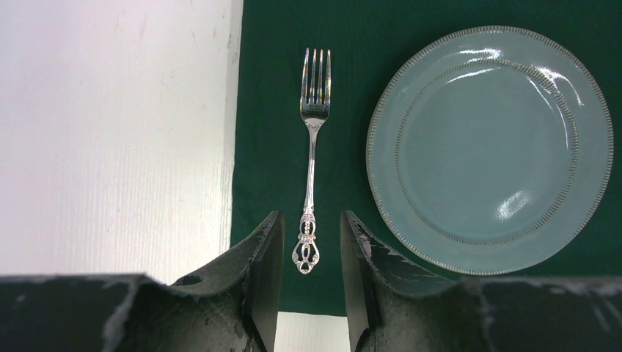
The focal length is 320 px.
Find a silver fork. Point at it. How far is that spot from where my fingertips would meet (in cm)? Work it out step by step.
Where the fingertips would meet: at (311, 216), depth ~ 14.9 cm
Silver fork: at (314, 98), depth ~ 28.9 cm
Forward = object depth - fingertip depth = 28.9 - 14.9 = 14.0 cm
Right of the fingertips ~ 0.0 cm
Down from the fingertips ~ -9.0 cm
Distance = sqrt(forward**2 + right**2 + down**2) = sqrt(14.0**2 + 0.0**2 + (-9.0)**2) = 16.6 cm
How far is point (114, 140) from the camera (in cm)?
29.6
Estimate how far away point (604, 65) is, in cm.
29.0
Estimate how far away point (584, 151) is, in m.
0.285
